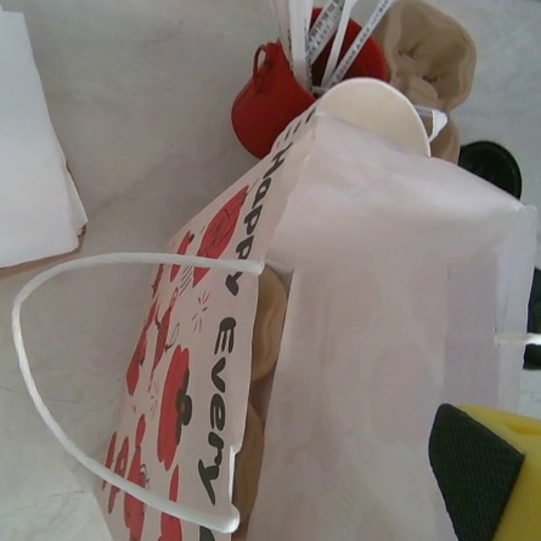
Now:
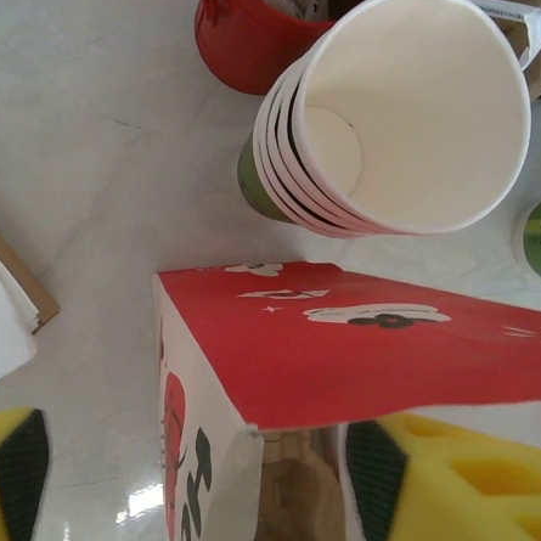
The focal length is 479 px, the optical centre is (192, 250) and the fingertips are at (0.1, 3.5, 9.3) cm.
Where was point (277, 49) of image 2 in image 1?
[291, 116]
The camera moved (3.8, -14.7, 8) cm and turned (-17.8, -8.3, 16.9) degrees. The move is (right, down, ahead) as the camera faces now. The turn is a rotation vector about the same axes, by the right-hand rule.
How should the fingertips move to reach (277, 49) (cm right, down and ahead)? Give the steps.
Same point in image 1: (291, 116)
Lens distortion: small
Corrected for the turn = (291, 116) rotated by (17.8, 8.3, -16.9) degrees = (311, -115)
Disparity in y = -115 - 49 = -164 px
Pixels from centre = -115 - 250 = -365 px
Depth = (focal length · move down - pixels from centre · move ahead) / disparity = (479 · (-14.7) - (-365) · 8) / (-164) = (-7041.3 - (-2920)) / (-164) = -4121.3 / (-164) = 25.1 cm
Right of the camera = (x - centre x) · depth / focal length = (277 - 192) · 25.1 / 479 = 4.5 cm
Down from the camera = (y - centre y) · depth / focal length = (49 - 250) · 25.1 / 479 = -10.5 cm
From the fingertips = (right, down, depth) - fingertips = (4.5, -10.5, 25.1) - (0.1, 3.5, 9.3) = (4.4, -14.0, 15.8) cm
Would closing now pinch that exact spot? no
